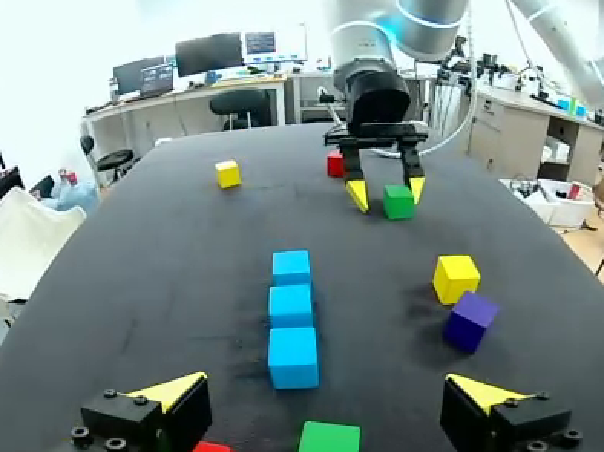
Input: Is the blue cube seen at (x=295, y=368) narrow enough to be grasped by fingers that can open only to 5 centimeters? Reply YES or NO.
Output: YES
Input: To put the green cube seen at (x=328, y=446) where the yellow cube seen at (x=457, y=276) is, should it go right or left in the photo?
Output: right
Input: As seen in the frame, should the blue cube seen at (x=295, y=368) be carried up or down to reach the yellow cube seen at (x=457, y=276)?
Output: up
